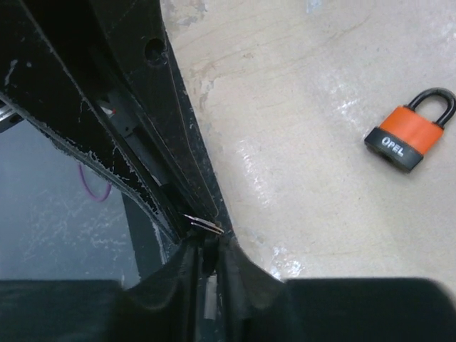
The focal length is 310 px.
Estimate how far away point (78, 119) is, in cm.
9.2
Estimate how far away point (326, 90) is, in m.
0.316
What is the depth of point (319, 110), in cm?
31.7
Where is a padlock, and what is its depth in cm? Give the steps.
Location: (402, 139)
Edges: (398, 108), (434, 144)
Apparent size = sqrt((434 - 398)^2 + (144 - 108)^2) = 51 px
True size ≈ 4.1 cm
Distance = focal length * true size / apparent size = 310 * 4.1 / 51 = 24.9 cm
